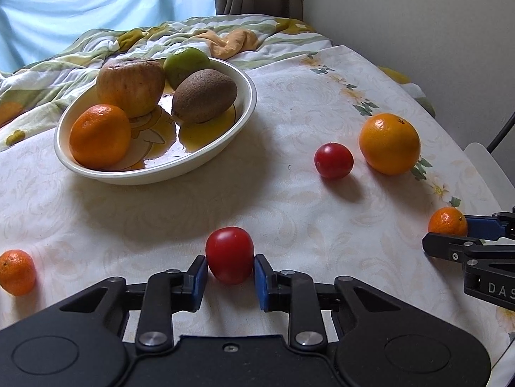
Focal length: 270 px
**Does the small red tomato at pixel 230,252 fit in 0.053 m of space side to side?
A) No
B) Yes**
B) Yes

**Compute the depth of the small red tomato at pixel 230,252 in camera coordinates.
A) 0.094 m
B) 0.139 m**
B) 0.139 m

